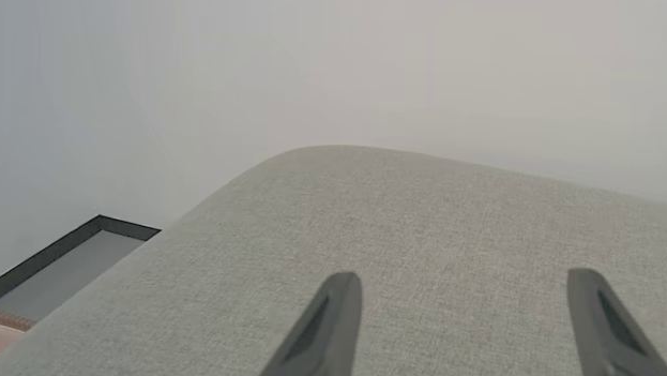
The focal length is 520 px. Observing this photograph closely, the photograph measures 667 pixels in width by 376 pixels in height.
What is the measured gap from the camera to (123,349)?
0.297m

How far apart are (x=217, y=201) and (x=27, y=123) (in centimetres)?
60.5

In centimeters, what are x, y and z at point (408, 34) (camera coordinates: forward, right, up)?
(65.4, 9.2, 18.6)

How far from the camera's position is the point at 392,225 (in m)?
0.376

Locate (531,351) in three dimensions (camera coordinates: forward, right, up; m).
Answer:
(0.251, 0.100, -0.085)

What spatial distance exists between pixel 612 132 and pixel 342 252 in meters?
0.419

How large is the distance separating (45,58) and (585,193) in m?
0.843

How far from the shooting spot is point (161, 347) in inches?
11.59

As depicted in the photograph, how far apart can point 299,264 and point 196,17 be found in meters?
0.535

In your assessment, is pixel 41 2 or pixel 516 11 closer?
pixel 516 11

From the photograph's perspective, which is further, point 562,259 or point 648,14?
point 648,14

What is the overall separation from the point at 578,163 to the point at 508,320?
42.0 centimetres

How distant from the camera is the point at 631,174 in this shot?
59.5 cm

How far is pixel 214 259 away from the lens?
0.365 meters

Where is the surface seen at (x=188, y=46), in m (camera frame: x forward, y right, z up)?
(0.807, -0.189, 0.191)

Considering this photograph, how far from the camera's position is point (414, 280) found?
31.6 centimetres

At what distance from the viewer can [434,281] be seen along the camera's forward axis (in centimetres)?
31.2

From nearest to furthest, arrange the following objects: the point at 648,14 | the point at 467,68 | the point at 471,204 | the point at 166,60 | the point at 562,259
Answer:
the point at 562,259 < the point at 471,204 < the point at 648,14 < the point at 467,68 < the point at 166,60

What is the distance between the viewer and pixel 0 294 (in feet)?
3.107

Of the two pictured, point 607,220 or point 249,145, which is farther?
point 249,145

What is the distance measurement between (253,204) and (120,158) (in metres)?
0.606

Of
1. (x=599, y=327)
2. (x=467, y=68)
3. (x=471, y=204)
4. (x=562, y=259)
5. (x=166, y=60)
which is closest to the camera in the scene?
(x=599, y=327)

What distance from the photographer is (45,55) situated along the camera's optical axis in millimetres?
932
